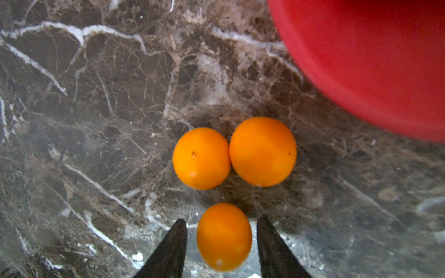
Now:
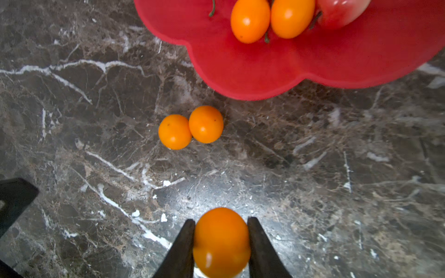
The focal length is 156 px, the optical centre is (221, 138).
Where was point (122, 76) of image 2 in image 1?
[110, 52]
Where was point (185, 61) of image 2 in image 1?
[220, 28]
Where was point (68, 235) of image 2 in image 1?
[51, 265]
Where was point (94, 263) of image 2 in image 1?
out of view
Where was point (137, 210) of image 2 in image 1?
[139, 253]
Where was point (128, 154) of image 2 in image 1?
[124, 175]
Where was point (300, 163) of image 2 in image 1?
[429, 229]
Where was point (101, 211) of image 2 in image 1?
[90, 245]
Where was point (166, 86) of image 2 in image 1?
[184, 74]
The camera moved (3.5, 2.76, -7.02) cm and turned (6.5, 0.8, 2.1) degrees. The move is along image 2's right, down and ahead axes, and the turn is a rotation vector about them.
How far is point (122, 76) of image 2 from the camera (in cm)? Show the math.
Same point in image 1: (110, 52)
Lens distortion: small, but non-square pixels can throw off triangulation
Estimated depth ≈ 19.1 cm
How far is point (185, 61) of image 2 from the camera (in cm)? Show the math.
Same point in image 1: (220, 28)
Lens distortion: small, but non-square pixels can throw off triangulation
Estimated depth ≈ 17.1 cm
